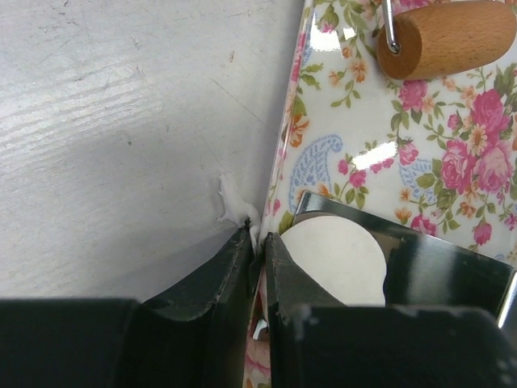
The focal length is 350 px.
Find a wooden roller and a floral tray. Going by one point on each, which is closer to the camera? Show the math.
Wooden roller: pixel (454, 36), depth ≈ 14.1 cm
Floral tray: pixel (451, 153), depth ≈ 18.8 cm
Comparison: 14.1 < 18.8
Closer to the camera: wooden roller
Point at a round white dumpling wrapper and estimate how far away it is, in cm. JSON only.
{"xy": [335, 250], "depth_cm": 16.6}
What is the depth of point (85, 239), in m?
0.128
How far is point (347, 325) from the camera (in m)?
0.032
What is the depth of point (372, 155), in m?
0.167
